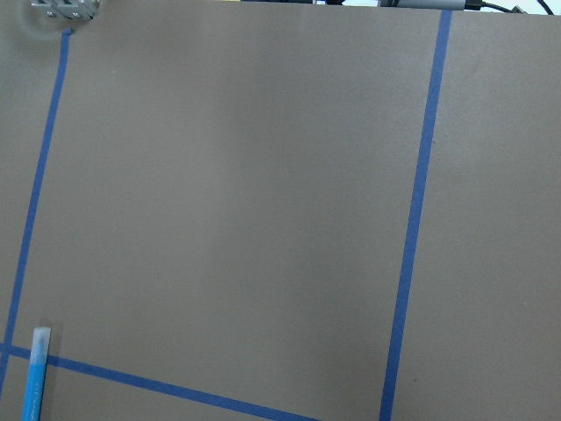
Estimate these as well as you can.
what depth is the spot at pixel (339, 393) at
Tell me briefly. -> That's 36.5cm.
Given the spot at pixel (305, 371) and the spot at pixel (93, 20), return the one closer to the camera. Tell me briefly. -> The spot at pixel (305, 371).
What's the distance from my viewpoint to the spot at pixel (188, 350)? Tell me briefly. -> It's 39.5cm away.
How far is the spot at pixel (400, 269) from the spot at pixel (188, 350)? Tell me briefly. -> ~21.7cm
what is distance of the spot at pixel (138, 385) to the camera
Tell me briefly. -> Somewhere near 40.0cm.
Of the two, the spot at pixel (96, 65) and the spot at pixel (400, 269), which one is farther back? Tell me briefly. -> Farther: the spot at pixel (96, 65)
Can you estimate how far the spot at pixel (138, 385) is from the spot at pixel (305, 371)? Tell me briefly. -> About 16.7cm.
